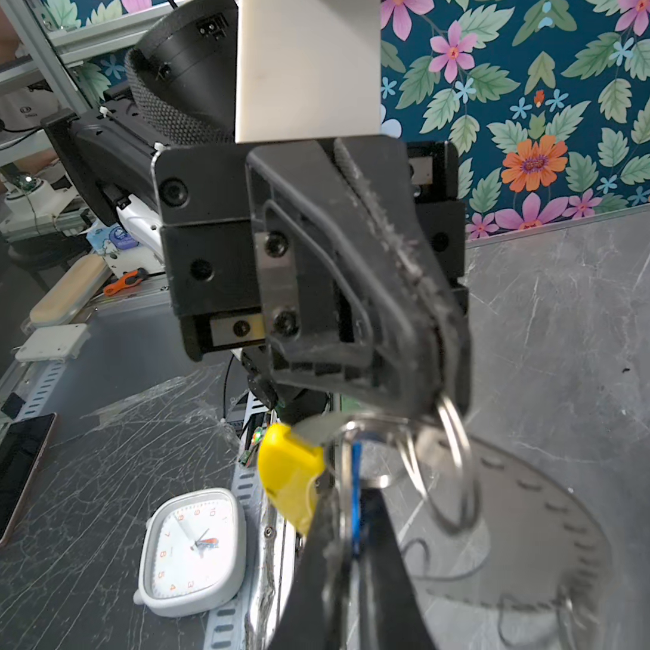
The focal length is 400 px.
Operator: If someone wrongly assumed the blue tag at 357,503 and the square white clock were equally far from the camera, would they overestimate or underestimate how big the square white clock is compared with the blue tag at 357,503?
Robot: underestimate
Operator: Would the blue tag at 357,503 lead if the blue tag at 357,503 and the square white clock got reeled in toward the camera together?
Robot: yes
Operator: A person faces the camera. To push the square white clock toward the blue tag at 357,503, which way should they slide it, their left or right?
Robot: left
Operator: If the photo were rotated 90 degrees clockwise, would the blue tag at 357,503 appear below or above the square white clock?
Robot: below
